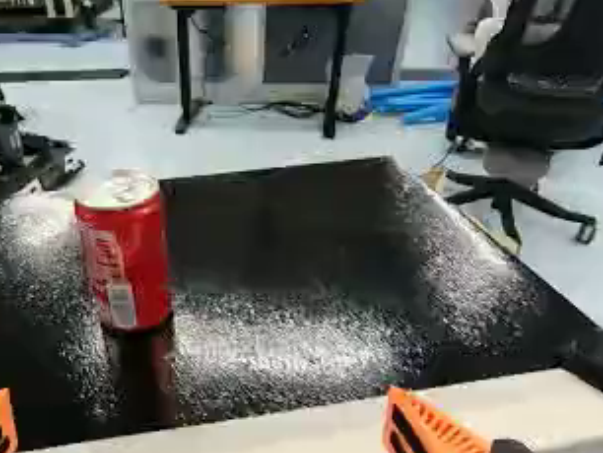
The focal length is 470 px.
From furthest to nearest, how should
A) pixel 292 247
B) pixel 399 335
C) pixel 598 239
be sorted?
pixel 598 239
pixel 292 247
pixel 399 335

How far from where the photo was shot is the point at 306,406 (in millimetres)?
280

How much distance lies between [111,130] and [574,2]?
2306mm

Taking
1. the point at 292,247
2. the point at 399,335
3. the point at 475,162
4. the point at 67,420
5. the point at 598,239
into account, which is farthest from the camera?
the point at 475,162

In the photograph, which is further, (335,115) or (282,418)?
(335,115)

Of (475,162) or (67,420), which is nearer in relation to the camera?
(67,420)

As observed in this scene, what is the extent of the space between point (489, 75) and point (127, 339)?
1872mm

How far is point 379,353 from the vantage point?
0.328 m

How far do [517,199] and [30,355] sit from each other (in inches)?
82.60

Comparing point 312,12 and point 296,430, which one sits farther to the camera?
point 312,12

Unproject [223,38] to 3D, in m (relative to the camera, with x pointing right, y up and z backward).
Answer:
(-0.502, 1.158, -3.113)

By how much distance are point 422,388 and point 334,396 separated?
2.22 inches

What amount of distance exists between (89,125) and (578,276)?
269.2cm

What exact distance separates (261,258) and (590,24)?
1.626 metres

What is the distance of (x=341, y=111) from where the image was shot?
3199mm

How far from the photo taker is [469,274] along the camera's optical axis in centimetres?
41.8

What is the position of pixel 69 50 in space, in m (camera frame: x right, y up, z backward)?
(-2.306, 1.772, -4.645)

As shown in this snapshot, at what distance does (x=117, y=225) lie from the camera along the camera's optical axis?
275 mm

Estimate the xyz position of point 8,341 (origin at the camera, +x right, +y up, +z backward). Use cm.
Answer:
(-20.3, -7.9, -29.0)

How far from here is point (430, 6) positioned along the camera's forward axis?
3.173 m

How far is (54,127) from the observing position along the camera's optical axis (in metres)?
2.912

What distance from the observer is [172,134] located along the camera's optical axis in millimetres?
2883

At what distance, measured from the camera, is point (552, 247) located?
2.061m
